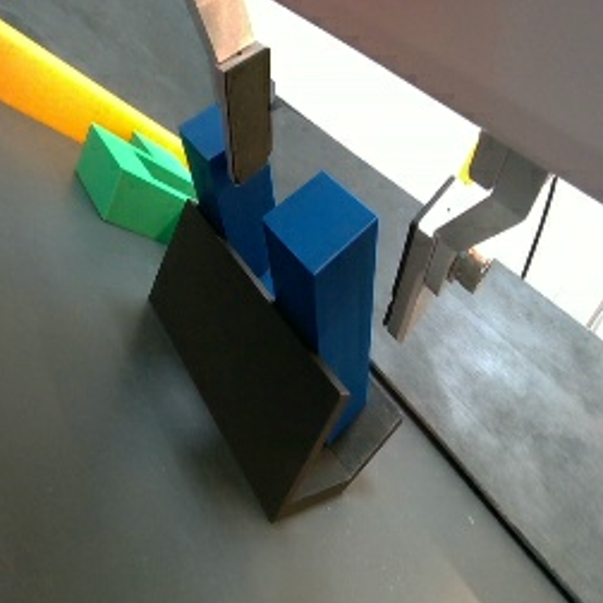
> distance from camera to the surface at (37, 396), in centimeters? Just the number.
11.9
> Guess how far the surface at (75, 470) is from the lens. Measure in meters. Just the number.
0.109
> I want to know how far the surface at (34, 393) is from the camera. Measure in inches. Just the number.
4.7
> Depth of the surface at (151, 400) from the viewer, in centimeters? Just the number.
15.2
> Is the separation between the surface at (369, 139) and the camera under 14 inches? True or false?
False
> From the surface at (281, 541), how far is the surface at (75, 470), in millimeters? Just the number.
74
